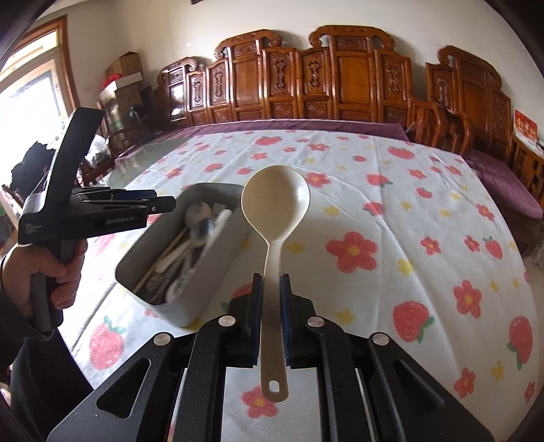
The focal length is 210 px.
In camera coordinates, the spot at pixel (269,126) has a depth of 1.077 m.
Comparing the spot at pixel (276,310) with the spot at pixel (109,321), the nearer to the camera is the spot at pixel (276,310).
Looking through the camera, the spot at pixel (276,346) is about 0.092 m away.
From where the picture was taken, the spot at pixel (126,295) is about 0.244 m away.
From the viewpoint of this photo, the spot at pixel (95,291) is 0.252 m away.
